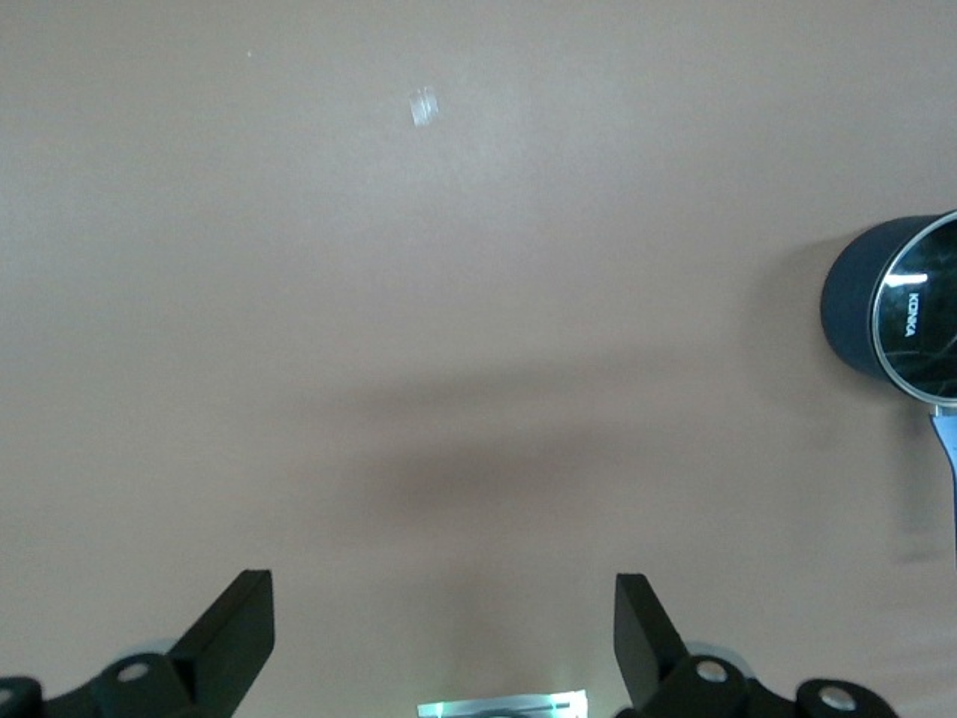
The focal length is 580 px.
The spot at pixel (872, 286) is 7.4 cm above the table.
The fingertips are 41.5 cm off the table.
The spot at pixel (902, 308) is 3.3 cm above the table.
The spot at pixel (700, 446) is 0.0 cm above the table.
